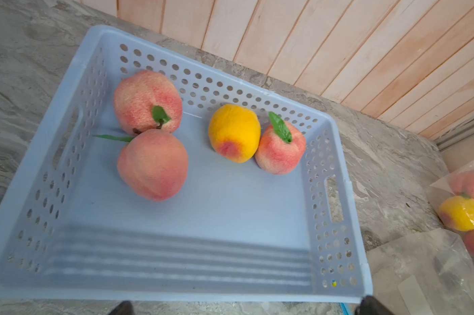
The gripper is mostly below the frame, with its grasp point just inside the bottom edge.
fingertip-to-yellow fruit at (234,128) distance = 227 millimetres
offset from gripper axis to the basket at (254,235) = 10 millimetres to the right, 117 millimetres down
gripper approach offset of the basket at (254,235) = 182 millimetres
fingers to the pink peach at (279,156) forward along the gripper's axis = 233 millimetres
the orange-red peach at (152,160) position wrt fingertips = 92 millimetres to the left, 2 millimetres up, 144 millimetres forward
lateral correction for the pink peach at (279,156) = Right
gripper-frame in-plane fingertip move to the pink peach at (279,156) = 44 millimetres to the right, 29 millimetres down
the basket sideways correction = 10 millimetres to the right
